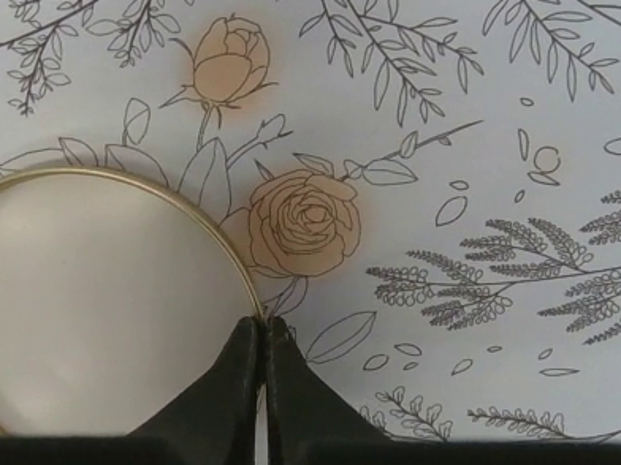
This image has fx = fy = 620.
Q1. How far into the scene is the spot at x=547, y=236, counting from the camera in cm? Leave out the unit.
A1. 14.8

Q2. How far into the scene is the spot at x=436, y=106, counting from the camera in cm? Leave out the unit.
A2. 13.9

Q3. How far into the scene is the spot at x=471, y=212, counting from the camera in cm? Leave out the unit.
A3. 14.6

